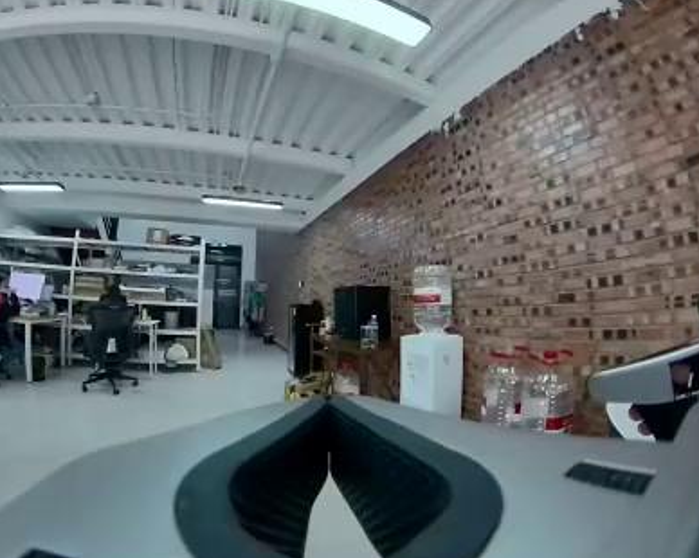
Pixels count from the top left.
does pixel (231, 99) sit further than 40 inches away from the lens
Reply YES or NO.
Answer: YES
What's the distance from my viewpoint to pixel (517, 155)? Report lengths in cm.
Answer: Estimated at 142.3 centimeters.
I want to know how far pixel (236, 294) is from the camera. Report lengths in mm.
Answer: Approximately 5487 millimeters.
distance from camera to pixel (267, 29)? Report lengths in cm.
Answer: I'd say 132.6 centimeters.
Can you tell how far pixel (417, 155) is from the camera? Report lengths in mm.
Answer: About 2233 millimeters.
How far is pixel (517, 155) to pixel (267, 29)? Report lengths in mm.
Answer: 1795 millimeters
